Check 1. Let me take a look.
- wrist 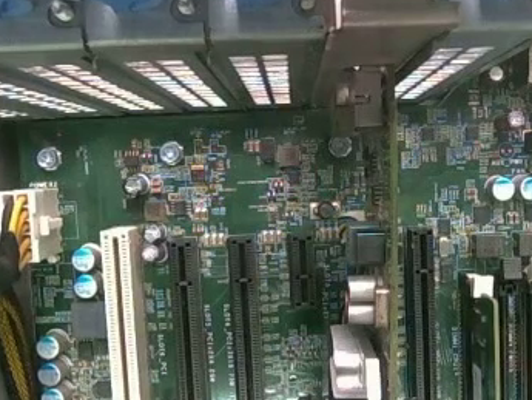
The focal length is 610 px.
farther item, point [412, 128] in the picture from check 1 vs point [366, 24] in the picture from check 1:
point [412, 128] in the picture from check 1
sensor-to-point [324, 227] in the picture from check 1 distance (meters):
0.214
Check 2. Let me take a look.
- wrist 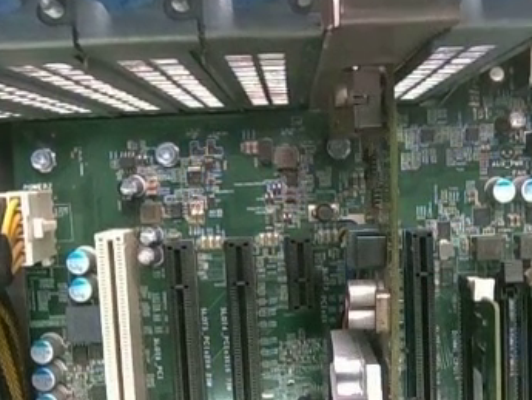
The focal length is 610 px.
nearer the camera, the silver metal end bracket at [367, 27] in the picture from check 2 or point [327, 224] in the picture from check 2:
silver metal end bracket at [367, 27] in the picture from check 2
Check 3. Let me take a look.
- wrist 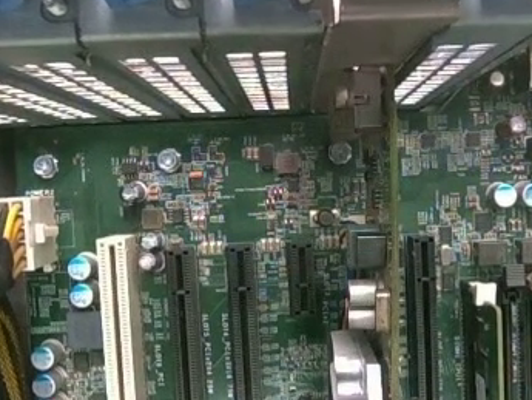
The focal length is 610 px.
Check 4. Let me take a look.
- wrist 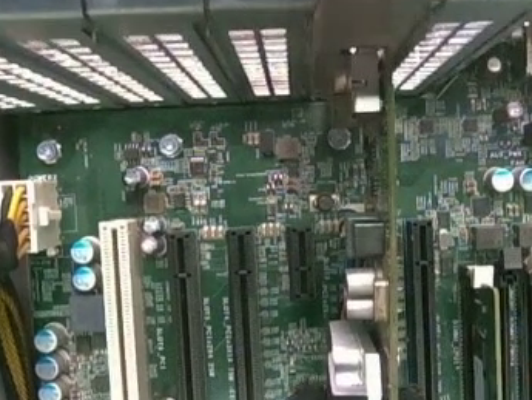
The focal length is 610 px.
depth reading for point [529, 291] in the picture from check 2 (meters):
0.201
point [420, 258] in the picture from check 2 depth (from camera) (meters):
0.204
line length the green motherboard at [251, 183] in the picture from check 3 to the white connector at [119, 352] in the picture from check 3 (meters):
0.071
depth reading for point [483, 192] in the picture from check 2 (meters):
0.208
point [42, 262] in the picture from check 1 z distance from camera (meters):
0.219
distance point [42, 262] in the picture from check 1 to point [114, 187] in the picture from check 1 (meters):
0.037
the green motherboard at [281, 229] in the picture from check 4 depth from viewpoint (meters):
0.215
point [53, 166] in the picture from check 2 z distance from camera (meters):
0.215
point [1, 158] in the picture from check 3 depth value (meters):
0.216
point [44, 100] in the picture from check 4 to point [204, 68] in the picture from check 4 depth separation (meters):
0.039
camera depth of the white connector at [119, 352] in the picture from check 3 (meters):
0.202
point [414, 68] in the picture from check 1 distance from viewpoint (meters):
0.138
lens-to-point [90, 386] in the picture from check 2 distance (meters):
0.217
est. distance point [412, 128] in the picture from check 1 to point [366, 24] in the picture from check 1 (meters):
0.116
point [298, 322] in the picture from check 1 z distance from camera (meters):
0.216
